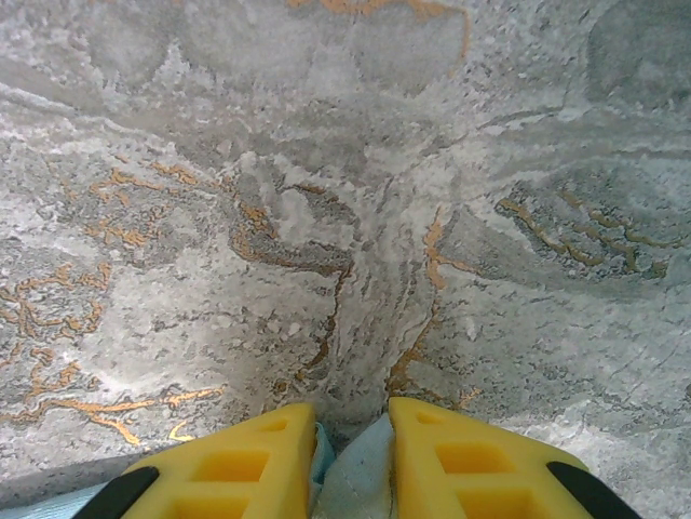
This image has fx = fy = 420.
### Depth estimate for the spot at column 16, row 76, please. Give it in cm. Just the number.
7.6

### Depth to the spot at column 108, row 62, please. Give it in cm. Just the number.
7.7

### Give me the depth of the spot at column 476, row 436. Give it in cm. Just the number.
7.2

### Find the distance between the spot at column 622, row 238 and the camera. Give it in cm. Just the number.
8.9

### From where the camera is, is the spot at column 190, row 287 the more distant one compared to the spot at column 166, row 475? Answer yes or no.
yes

